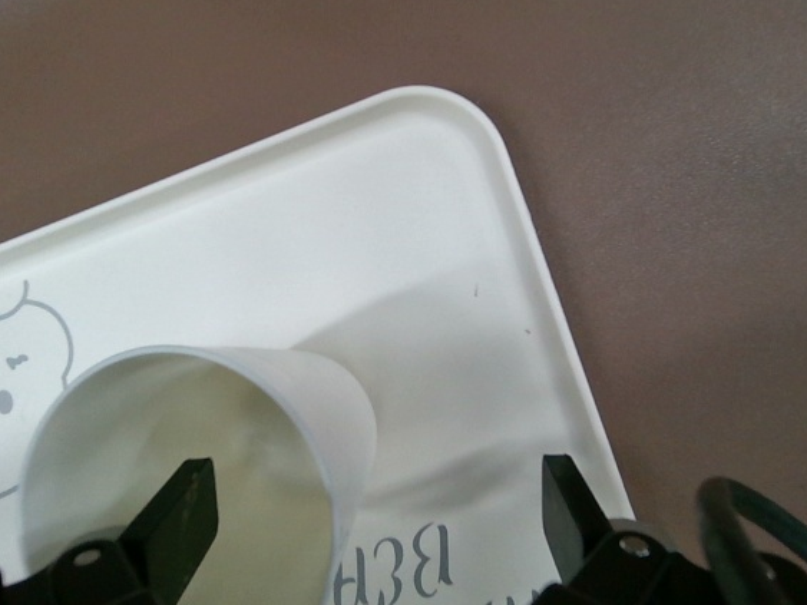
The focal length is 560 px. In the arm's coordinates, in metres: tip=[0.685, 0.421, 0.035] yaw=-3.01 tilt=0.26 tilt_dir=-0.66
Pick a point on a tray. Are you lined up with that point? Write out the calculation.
Tray: at (364, 238)
Spot straight below the gripper: (378, 465)
Error right in the picture ≈ -0.013 m
Error up in the picture ≈ 0.071 m
Picture right, in the arm's axes = (cos(yaw), sin(yaw)) = (cos(-3.01), sin(-3.01)) = (-0.991, -0.131)
Picture up, in the arm's axes = (-sin(yaw), cos(yaw)) = (0.131, -0.991)
Move = error right × picture right + error up × picture up = -0.013 × (-0.991, -0.131) + 0.071 × (0.131, -0.991) = (0.022, -0.069) m
New position = tip + move = (0.685, 0.421) + (0.022, -0.069) = (0.707, 0.352) m
Distance to move = √(0.022² + (-0.069)²) = 0.072 m
Lined up (within 0.02 m)? 0.072 ≥ 0.02, so no
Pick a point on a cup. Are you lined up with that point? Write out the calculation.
Cup: at (288, 476)
Spot straight below the gripper: (378, 465)
Error right in the picture ≈ -0.041 m
Error up in the picture ≈ -0.015 m
Picture right, in the arm's axes = (cos(yaw), sin(yaw)) = (cos(-3.01), sin(-3.01)) = (-0.991, -0.131)
Picture up, in the arm's axes = (-sin(yaw), cos(yaw)) = (0.131, -0.991)
Move = error right × picture right + error up × picture up = -0.041 × (-0.991, -0.131) + (-0.015) × (0.131, -0.991) = (0.039, 0.020) m
New position = tip + move = (0.685, 0.421) + (0.039, 0.020) = (0.724, 0.441) m
Distance to move = √(0.039² + 0.020²) = 0.044 m
Lined up (within 0.02 m)? 0.044 ≥ 0.02, so no
